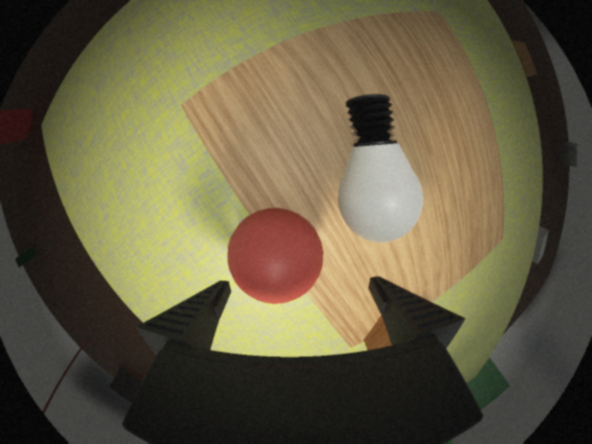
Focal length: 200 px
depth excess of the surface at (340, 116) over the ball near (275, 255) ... 2.8 centimetres
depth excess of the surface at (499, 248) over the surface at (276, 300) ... 7.3 centimetres
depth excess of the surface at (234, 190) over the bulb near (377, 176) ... 4.0 centimetres
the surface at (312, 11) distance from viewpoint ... 8.2 centimetres
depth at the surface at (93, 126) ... 9.3 centimetres
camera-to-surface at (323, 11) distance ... 8.2 centimetres
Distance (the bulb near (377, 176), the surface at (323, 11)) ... 13.1 centimetres
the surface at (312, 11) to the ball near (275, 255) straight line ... 16.6 centimetres
